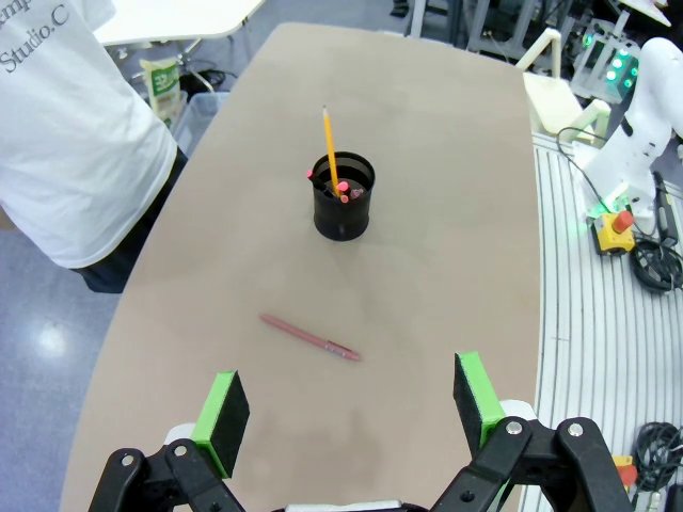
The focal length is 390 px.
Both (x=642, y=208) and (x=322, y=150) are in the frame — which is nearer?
(x=322, y=150)

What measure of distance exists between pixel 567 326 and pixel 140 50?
10.369ft

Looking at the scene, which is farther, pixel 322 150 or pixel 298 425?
pixel 322 150

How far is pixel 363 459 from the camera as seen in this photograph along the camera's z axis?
16.88 inches

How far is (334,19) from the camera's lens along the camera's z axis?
2.443 meters

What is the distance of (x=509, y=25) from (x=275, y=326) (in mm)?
2573

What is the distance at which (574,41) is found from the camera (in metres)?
2.064

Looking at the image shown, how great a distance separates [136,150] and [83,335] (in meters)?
1.203

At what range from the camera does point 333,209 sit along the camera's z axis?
0.493 metres

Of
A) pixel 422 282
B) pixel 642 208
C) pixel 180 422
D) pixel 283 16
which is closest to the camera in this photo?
pixel 180 422

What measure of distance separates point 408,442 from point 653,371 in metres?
0.594

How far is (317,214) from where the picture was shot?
21.10 inches

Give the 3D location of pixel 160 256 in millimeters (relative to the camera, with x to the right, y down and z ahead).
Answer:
(-276, -10, 541)

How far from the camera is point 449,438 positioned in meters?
0.441

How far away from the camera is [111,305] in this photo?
146.9 centimetres

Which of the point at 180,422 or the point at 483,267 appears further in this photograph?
the point at 483,267

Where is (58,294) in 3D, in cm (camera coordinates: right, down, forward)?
(-135.5, 15.0, 148.4)

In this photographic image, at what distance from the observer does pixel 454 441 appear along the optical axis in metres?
0.439

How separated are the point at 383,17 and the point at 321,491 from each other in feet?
9.776

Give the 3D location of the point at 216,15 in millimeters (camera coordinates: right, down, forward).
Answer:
(-345, -670, 857)

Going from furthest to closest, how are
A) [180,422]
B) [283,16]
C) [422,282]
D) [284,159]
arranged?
[283,16] → [284,159] → [422,282] → [180,422]

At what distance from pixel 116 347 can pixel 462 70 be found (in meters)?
0.846

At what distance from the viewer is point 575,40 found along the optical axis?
205.7 centimetres
